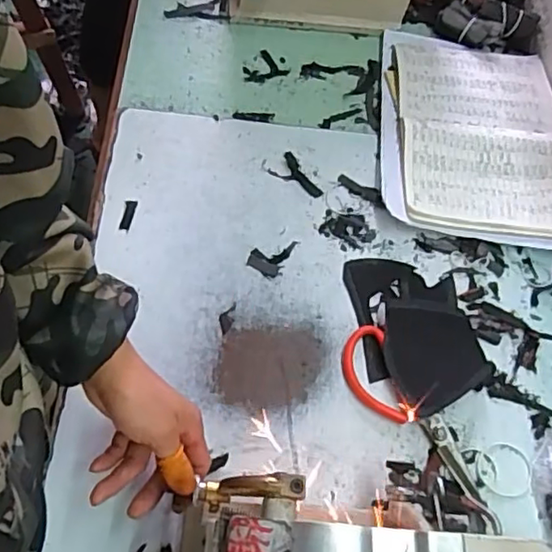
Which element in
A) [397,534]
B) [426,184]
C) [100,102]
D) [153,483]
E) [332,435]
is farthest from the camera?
[100,102]

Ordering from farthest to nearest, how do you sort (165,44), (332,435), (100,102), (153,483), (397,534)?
(100,102)
(165,44)
(332,435)
(153,483)
(397,534)

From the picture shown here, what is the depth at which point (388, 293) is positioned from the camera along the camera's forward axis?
625 mm

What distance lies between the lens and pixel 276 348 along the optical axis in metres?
0.587

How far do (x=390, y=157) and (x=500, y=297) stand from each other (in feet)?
0.651

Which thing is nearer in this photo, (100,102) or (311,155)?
(311,155)

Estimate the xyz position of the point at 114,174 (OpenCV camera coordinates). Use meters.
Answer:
(-0.174, -0.110, 0.637)

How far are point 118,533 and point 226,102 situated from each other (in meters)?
0.474

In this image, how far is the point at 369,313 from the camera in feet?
2.037

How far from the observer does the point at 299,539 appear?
387 mm

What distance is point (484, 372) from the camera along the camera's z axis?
59.8 centimetres

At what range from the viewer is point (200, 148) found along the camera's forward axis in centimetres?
66.9

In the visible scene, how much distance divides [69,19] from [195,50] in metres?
1.129

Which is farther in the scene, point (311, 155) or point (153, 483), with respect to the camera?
point (311, 155)

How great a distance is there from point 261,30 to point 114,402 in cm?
53.7

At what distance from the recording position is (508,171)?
2.267 ft

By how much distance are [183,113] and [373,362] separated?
0.353 m

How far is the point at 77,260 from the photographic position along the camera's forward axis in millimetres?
424

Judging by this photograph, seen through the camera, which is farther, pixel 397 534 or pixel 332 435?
pixel 332 435

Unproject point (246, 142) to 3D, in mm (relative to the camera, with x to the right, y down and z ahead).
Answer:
(-34, -153, 682)

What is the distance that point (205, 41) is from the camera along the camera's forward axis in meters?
0.749

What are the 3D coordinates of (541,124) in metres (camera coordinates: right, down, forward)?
(0.322, -0.185, 0.730)

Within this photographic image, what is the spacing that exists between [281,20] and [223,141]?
21.5 cm
